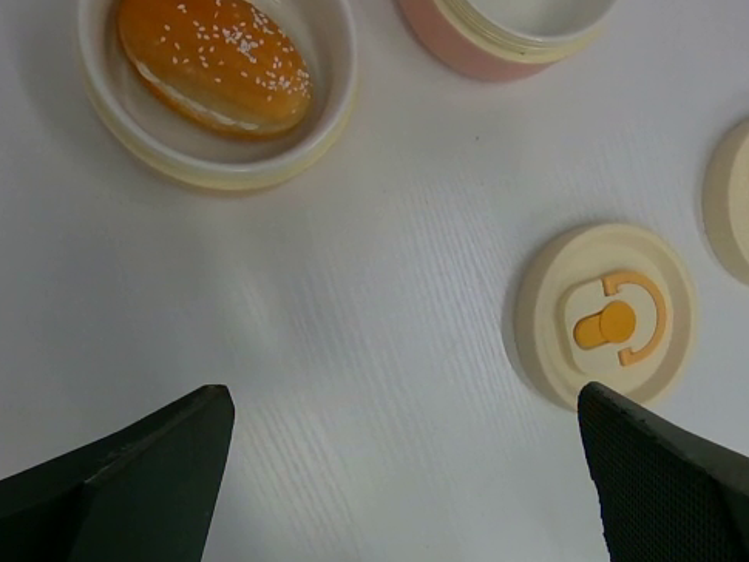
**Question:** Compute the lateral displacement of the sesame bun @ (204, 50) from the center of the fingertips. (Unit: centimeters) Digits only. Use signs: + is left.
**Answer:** 7.7

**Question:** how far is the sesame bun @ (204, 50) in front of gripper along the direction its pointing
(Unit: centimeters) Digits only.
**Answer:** 14.9

